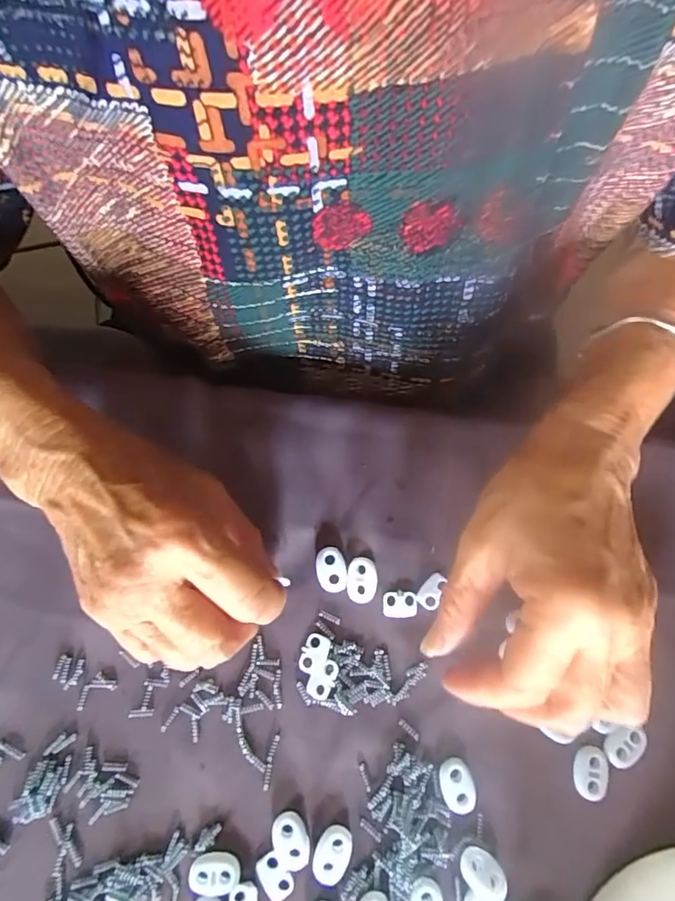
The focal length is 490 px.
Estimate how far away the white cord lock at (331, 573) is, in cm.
25.7
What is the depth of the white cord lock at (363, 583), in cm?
25.5
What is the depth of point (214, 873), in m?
0.219
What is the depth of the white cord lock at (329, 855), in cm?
22.4
